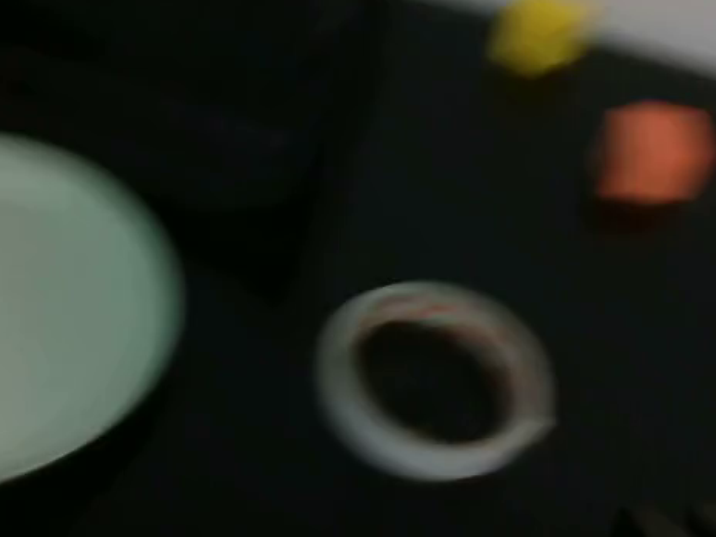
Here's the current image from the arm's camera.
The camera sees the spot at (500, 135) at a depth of 57.2 cm.
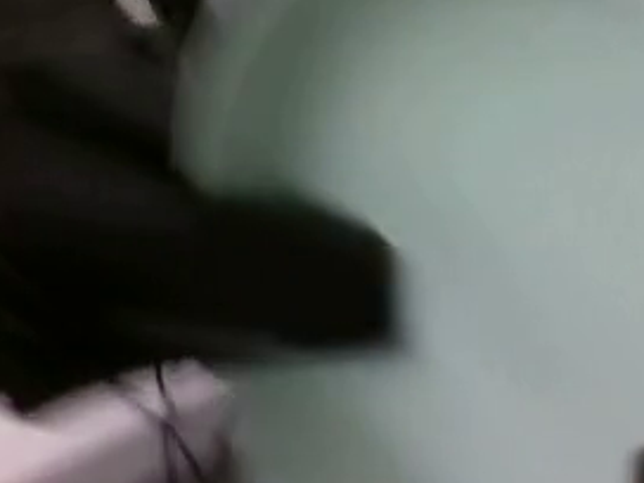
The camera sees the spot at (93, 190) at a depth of 24.8 cm.
